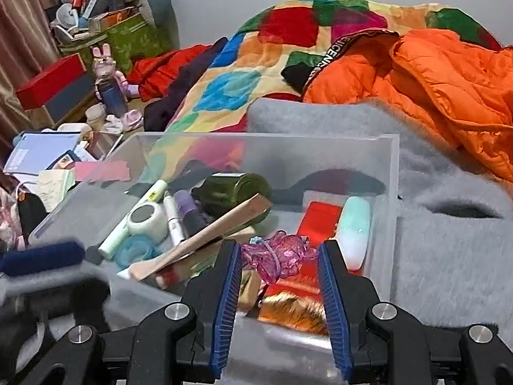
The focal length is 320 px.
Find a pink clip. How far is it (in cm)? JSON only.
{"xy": [279, 256], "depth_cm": 12.3}
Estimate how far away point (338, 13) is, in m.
0.746
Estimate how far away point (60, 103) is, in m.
1.033
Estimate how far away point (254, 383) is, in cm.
16.9
